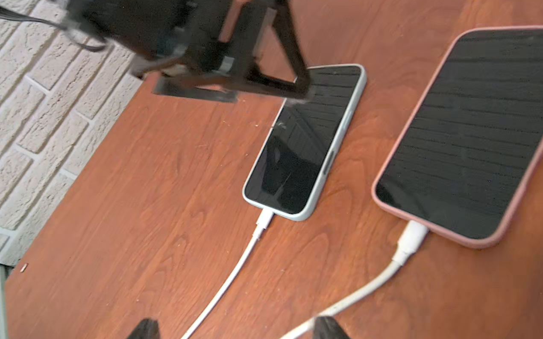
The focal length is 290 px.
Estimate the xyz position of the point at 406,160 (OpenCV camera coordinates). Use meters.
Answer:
(0.096, -0.006, 0.220)

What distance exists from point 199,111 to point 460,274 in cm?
34.0

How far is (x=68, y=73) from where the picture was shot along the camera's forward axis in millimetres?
524

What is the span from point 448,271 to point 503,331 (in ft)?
0.108

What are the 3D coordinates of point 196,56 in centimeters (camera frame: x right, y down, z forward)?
(-4.4, -6.1, 16.3)

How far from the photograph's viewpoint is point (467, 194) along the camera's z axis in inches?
7.56

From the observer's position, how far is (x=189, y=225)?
1.006ft

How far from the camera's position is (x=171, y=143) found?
404 mm

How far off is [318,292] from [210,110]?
0.883ft

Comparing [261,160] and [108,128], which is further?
[108,128]

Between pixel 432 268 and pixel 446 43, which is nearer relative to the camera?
pixel 432 268

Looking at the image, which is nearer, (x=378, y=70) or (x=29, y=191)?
(x=378, y=70)

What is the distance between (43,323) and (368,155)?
1.488 ft

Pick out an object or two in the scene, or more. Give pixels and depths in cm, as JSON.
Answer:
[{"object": "pink-cased phone", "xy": [482, 133], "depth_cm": 20.6}, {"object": "pale-green-cased phone", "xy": [304, 137], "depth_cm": 28.1}]

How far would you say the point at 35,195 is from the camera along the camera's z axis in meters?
0.531

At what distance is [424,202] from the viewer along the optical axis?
201 millimetres

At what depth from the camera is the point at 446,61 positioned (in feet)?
0.799

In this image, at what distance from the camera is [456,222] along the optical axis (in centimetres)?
18.7
